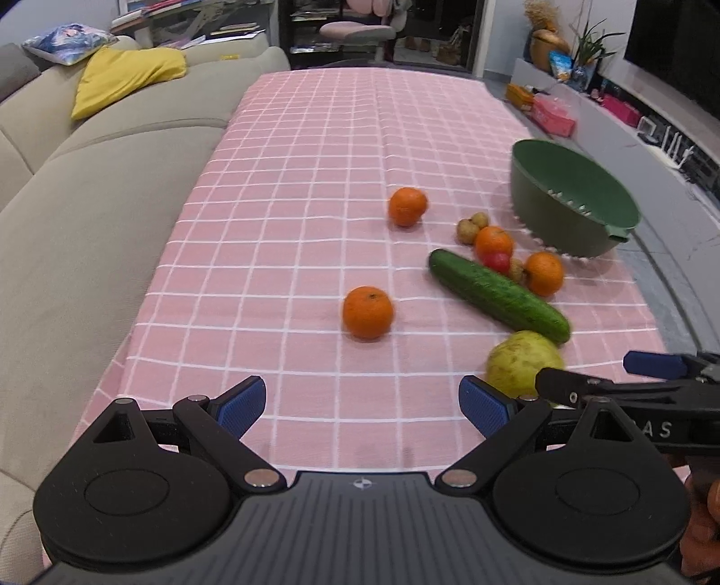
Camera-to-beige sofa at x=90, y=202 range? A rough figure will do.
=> 41 centimetres.
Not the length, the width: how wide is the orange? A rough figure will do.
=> 4 centimetres.
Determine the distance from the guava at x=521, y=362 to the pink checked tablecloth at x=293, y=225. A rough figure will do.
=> 28 centimetres.
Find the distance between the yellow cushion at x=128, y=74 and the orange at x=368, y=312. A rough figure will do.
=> 123 centimetres.
